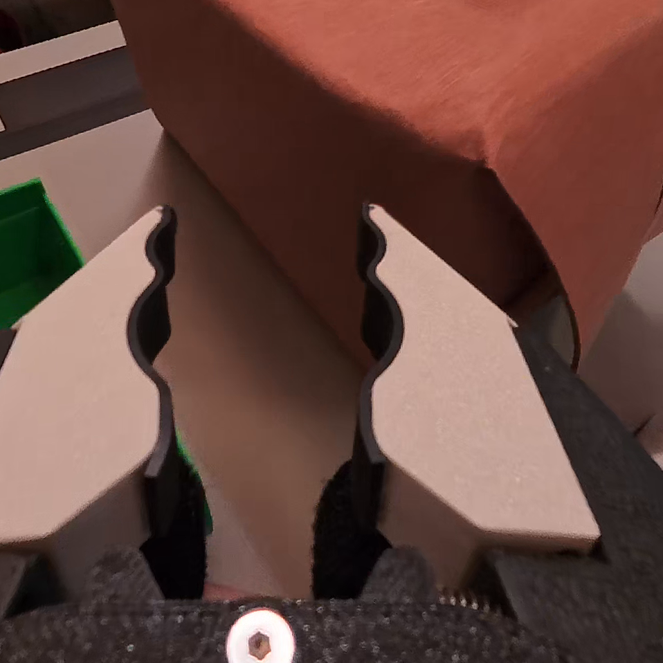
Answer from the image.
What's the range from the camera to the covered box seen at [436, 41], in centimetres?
24.2 cm
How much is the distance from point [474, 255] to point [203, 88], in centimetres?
23.6 cm
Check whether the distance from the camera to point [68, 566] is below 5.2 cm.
No
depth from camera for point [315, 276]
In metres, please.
0.422 m
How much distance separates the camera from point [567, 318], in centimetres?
32.5 cm
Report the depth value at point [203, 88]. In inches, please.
14.7 in
